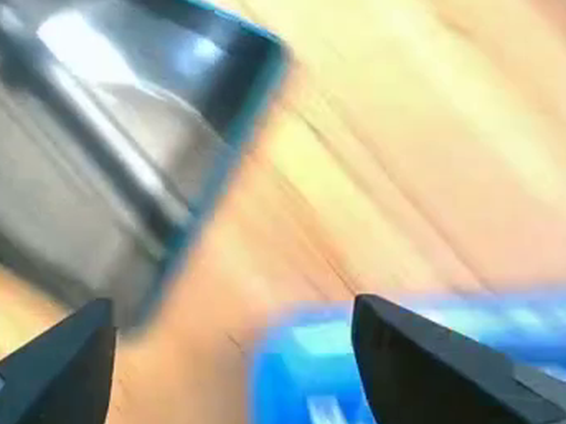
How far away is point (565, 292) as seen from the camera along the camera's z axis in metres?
0.17

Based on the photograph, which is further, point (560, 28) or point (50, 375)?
point (560, 28)

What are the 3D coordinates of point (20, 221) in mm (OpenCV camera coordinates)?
(-94, 3, 178)

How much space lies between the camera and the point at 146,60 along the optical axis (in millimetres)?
177

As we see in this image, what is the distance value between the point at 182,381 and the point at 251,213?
0.06 m

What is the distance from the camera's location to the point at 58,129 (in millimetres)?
178

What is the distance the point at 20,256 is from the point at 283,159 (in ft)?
0.32

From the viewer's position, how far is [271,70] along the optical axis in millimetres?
176

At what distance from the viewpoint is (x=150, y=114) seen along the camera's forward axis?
0.18 meters

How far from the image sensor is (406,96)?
0.573ft

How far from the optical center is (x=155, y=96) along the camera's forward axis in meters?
0.18

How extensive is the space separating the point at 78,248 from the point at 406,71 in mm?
122

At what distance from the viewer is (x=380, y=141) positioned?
0.574 feet

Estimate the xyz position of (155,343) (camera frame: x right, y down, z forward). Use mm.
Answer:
(-43, 45, 176)

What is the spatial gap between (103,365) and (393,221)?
0.365 ft

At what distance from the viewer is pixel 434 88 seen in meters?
0.17

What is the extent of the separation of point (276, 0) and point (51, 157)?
9.2 centimetres

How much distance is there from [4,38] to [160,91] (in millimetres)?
62

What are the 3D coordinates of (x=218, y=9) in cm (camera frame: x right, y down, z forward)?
(-2.2, -6.7, 17.6)

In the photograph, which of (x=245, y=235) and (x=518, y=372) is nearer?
(x=518, y=372)

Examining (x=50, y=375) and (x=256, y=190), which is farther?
(x=256, y=190)
